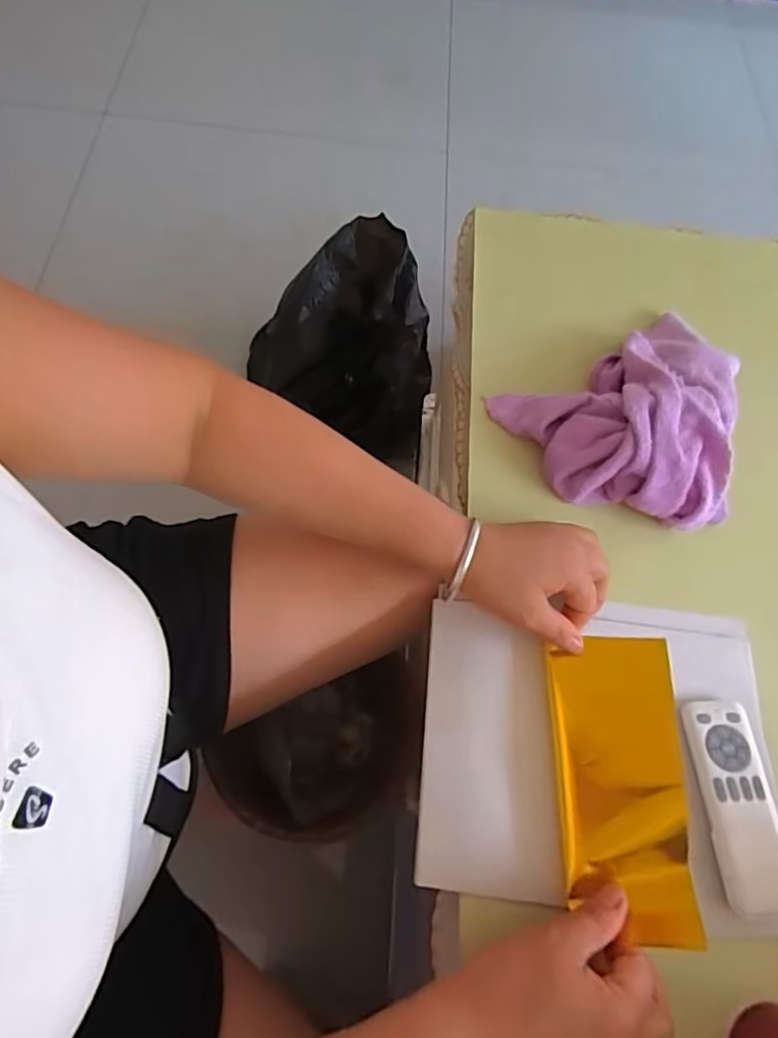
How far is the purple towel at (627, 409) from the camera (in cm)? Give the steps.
Opposite edges: (485, 411), (738, 411)
Physical span ≈ 21.3 cm
Apparent span = 738 − 485 = 253 px
Focal length ≈ 600 px
Depth = focal length × physical span / apparent span = 600 × 21.3 / 253 = 50.5 cm
